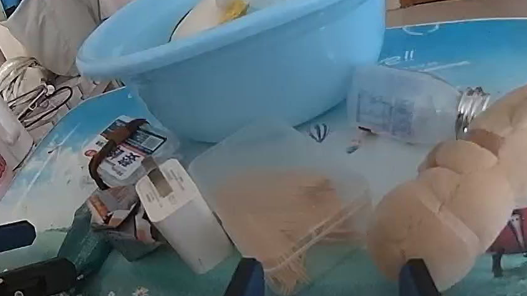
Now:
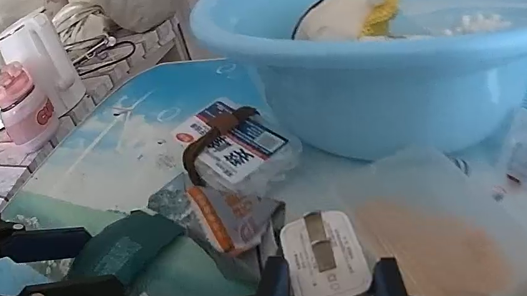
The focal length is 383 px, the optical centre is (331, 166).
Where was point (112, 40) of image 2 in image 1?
[51, 89]
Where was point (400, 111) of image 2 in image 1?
[235, 90]
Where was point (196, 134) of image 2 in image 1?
[99, 148]
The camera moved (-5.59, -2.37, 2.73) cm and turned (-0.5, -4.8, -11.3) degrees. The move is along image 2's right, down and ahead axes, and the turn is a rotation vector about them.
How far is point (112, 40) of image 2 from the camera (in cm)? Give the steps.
In image 1: (51, 89)
Lens distortion: too large to triangulate
Depth by eye ≈ 82.4 cm
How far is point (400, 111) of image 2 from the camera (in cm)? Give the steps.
In image 1: (235, 90)
Lens distortion: small
With the camera's turn undone = (235, 90) rotated by (0.5, 4.8, 11.3) degrees = (285, 74)
Disparity in x = 285 − 400 = -115 px
Pixels from centre = 285 − 331 = -46 px
Depth = (focal length × move right − pixels from centre × move ahead) / disparity = (383 × (-5.59) − (-46) × 2.73) / (-115) = (-2140.97 − (-125.58)) / (-115) = -2015.39 / (-115) = 17.5 cm
